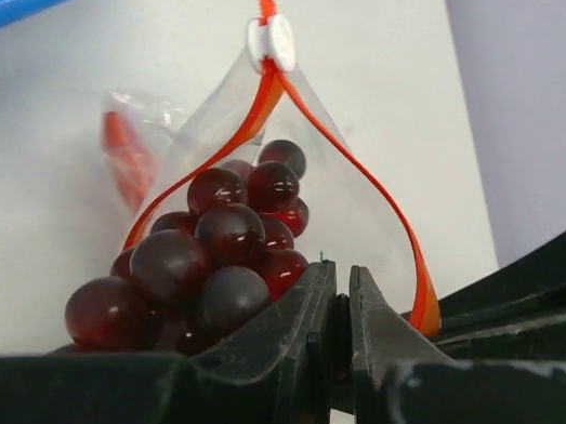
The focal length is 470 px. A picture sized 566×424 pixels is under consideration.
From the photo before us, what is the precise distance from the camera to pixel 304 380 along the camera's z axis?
65 mm

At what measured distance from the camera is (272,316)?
9.8 centimetres

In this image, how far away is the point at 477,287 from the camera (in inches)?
5.75

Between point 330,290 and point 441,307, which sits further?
point 441,307

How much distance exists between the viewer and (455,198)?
0.686 metres

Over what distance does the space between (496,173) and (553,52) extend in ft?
0.695

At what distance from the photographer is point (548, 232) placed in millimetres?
701

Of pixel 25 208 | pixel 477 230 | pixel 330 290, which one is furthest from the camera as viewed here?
pixel 477 230

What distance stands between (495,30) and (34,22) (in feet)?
2.281

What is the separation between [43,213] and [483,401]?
33.4 centimetres

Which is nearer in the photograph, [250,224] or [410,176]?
[250,224]

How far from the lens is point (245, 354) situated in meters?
0.079

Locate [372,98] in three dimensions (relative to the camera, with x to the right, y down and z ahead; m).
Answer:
(0.115, -0.144, 0.591)

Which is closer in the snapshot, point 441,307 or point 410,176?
point 441,307

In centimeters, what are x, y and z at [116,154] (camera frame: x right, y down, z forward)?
(-11.4, -4.0, 35.0)

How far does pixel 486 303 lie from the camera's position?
14.1 cm

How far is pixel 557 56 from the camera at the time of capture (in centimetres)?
68.8

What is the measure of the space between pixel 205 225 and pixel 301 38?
41.9 cm

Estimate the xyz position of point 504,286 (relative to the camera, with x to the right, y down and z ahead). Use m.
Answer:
(0.071, 0.024, 0.142)

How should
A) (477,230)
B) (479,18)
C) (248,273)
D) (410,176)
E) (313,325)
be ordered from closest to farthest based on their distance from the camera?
(313,325)
(248,273)
(410,176)
(477,230)
(479,18)

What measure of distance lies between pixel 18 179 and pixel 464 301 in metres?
0.283

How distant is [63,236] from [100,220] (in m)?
0.026

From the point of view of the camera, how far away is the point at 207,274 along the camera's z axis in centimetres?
14.5
